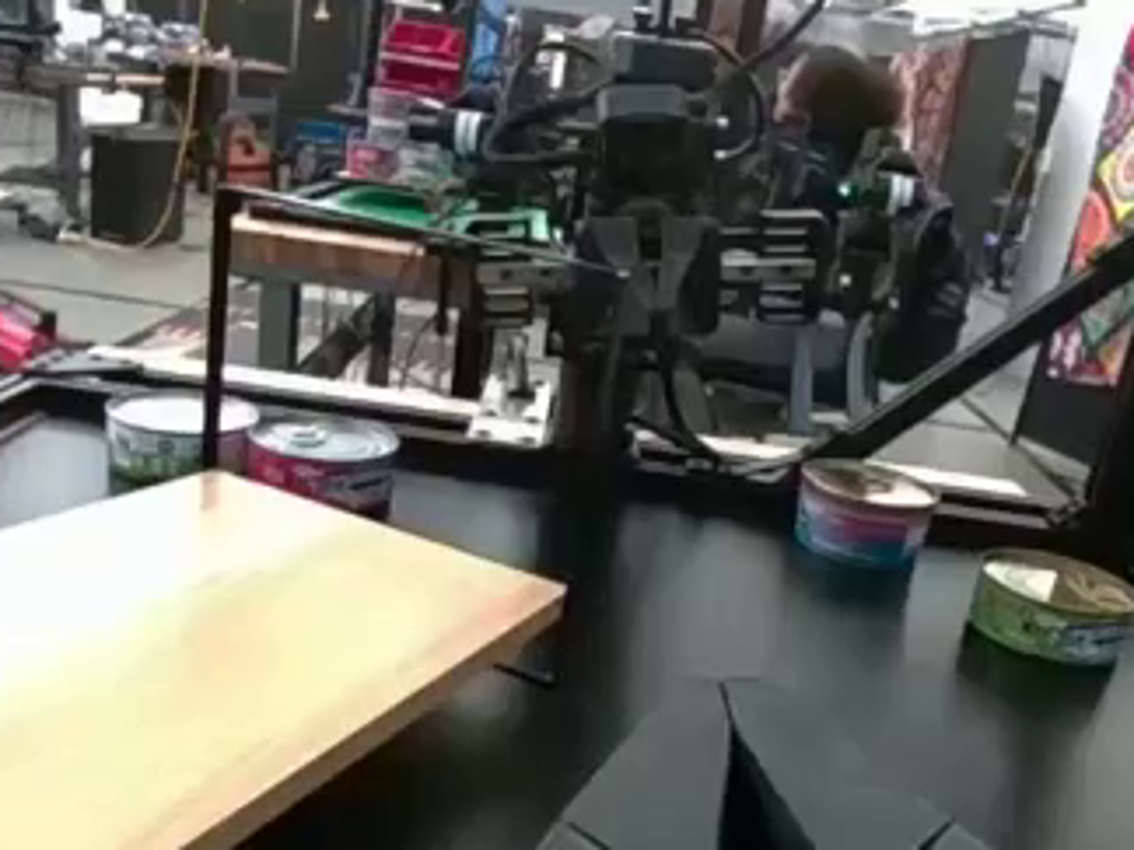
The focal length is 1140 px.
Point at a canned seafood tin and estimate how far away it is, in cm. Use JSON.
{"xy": [313, 456], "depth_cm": 61.8}
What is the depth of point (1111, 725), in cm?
54.3
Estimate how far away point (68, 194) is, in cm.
445.9
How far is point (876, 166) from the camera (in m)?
1.85
